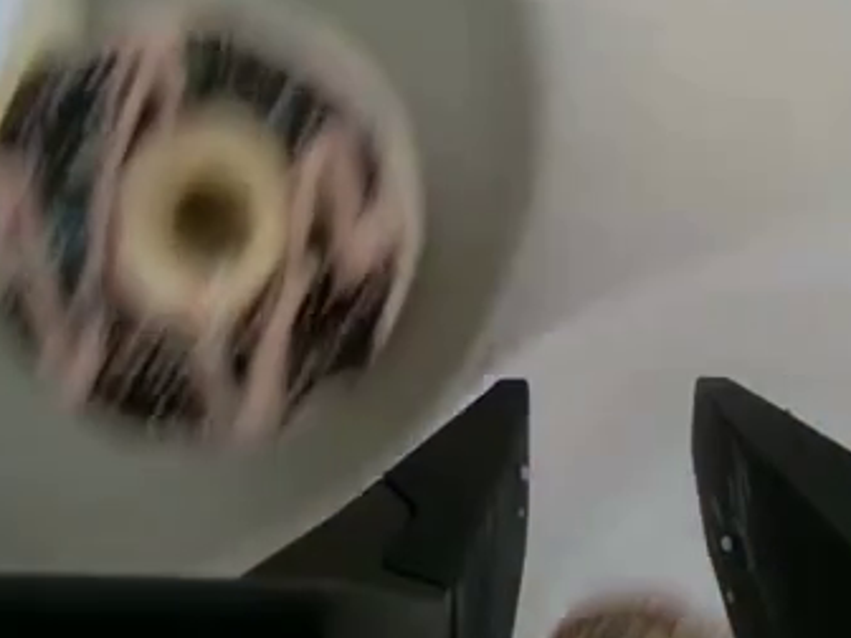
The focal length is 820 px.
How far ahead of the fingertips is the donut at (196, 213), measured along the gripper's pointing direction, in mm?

43

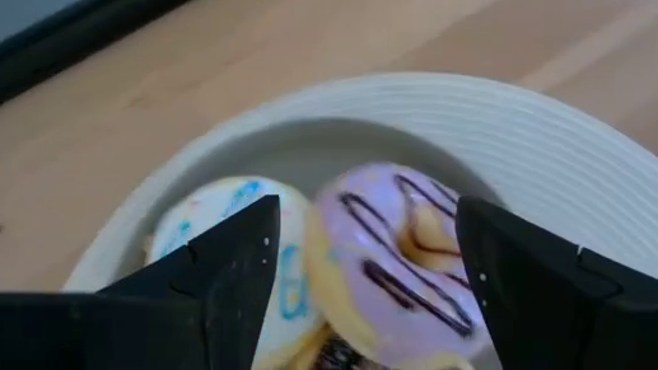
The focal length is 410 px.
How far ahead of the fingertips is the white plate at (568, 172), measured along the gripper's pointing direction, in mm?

90

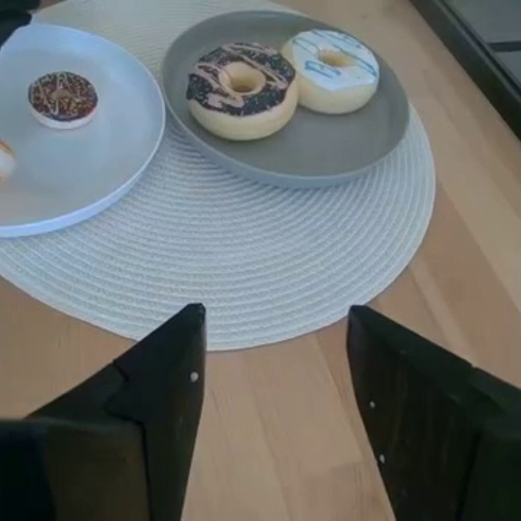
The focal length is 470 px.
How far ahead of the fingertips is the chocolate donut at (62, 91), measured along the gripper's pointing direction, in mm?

252

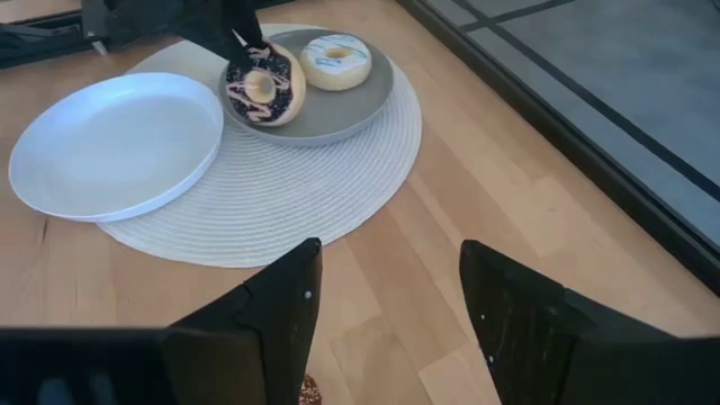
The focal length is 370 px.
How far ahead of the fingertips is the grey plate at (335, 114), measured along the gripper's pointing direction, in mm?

309

